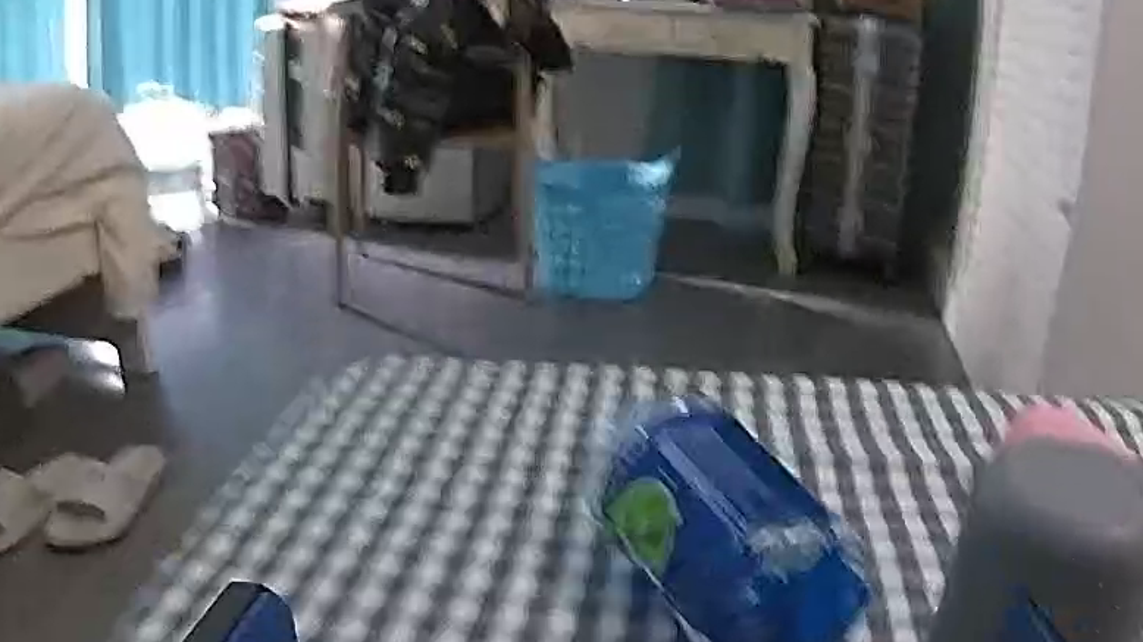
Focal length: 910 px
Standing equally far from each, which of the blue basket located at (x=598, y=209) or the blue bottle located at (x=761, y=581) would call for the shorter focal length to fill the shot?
the blue basket
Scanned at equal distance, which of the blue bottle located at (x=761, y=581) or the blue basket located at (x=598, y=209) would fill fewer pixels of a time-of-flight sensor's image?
the blue bottle
